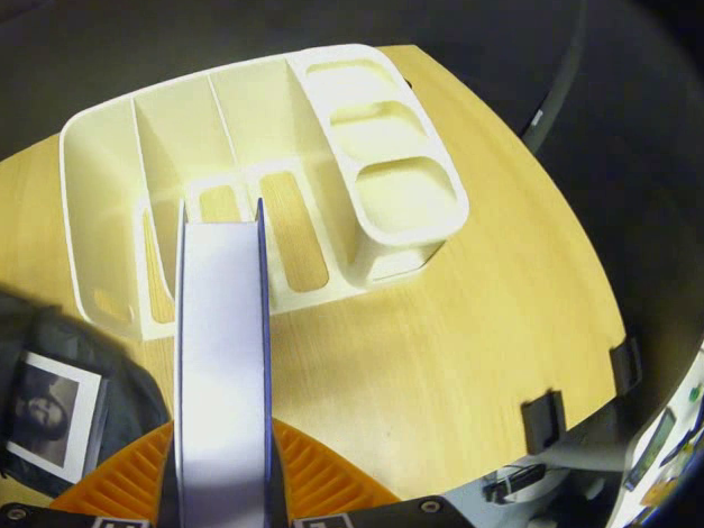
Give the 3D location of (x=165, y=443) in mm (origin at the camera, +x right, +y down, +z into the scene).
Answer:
(-63, 76, 105)

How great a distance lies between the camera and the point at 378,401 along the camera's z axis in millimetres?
342

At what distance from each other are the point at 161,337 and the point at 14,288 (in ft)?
0.889

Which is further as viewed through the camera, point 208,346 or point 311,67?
point 311,67

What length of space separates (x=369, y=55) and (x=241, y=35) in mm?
281

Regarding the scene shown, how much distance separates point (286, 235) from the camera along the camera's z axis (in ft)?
1.333

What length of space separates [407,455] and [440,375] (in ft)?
0.322

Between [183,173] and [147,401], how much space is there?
0.316 m

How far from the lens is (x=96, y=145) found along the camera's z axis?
29.4 centimetres

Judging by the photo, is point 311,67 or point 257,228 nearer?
point 257,228

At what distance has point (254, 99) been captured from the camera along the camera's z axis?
0.333m

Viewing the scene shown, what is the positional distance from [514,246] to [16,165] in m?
0.841

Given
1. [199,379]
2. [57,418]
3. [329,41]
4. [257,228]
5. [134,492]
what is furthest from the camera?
[329,41]

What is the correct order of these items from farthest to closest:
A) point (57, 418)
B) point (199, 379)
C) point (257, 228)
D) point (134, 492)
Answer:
point (57, 418), point (257, 228), point (199, 379), point (134, 492)

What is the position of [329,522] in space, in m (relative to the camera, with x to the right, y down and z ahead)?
(0.002, 0.068, 0.066)

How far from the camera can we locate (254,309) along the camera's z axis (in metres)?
0.123

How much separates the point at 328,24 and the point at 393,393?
1.995 feet

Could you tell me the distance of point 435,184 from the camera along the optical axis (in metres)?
0.307

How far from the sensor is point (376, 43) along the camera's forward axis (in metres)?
0.563

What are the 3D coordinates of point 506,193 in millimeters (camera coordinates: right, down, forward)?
(225, -107, 464)

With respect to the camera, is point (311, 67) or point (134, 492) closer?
point (134, 492)

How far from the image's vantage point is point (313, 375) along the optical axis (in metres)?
0.344

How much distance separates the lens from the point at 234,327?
118 millimetres
